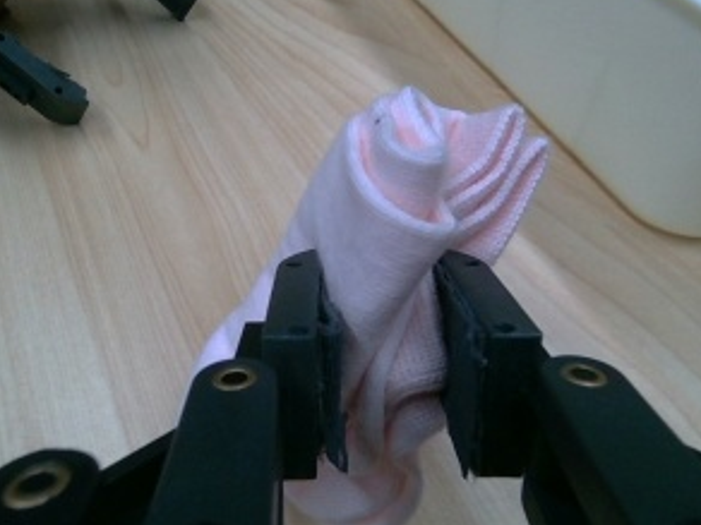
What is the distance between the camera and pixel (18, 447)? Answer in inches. 6.0 inches.
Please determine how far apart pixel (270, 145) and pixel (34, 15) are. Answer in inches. 7.1 inches.
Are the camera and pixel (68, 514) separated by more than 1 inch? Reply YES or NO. YES.
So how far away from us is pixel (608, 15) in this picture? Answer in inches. 6.3 inches.
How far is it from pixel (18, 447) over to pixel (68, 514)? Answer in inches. 5.0 inches.
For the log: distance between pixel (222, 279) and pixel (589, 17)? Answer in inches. 5.9 inches.
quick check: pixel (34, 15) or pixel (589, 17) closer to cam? Pixel (589, 17).
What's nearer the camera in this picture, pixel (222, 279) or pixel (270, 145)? Pixel (222, 279).
